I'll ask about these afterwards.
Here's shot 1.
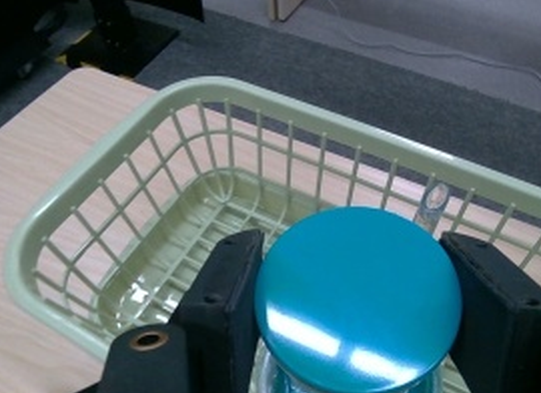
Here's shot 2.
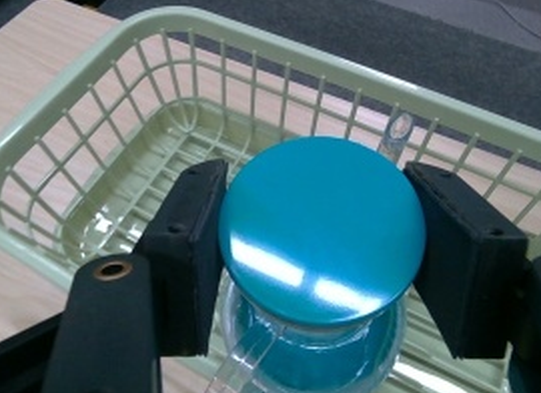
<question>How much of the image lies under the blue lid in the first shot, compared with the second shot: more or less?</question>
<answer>Less.</answer>
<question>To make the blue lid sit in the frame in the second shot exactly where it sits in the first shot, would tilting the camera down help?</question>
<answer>No.</answer>
